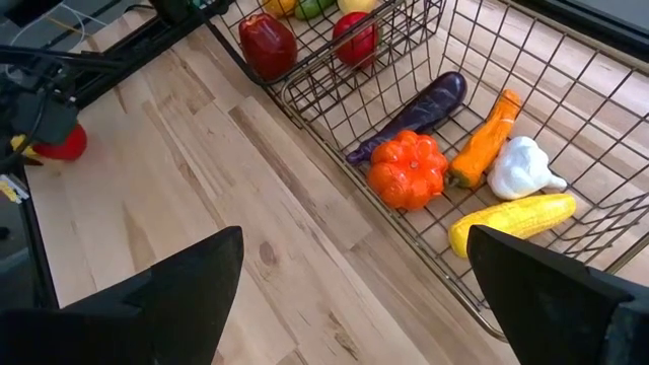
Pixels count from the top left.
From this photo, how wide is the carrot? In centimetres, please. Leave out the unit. 3.1
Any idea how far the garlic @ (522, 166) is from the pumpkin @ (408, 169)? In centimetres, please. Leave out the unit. 10.6
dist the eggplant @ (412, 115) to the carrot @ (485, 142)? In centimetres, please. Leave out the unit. 8.4
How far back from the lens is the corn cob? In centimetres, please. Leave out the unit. 30.2
